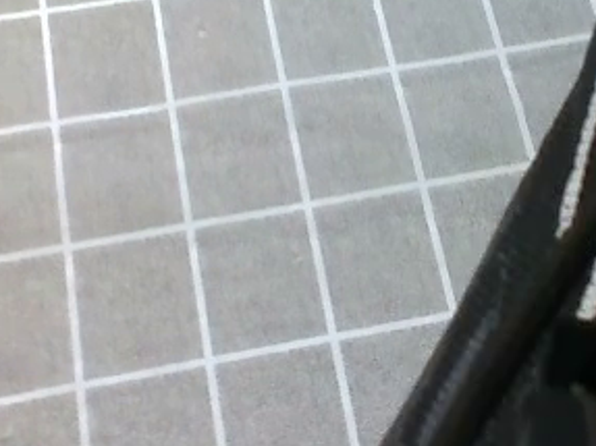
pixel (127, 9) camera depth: 18.1 inches
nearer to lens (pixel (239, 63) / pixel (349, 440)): Pixel (349, 440)
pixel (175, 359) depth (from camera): 15.6 inches
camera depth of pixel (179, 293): 16.0 inches
